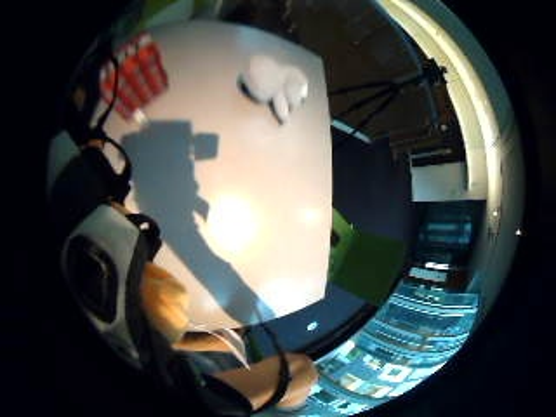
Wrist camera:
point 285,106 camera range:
223 mm
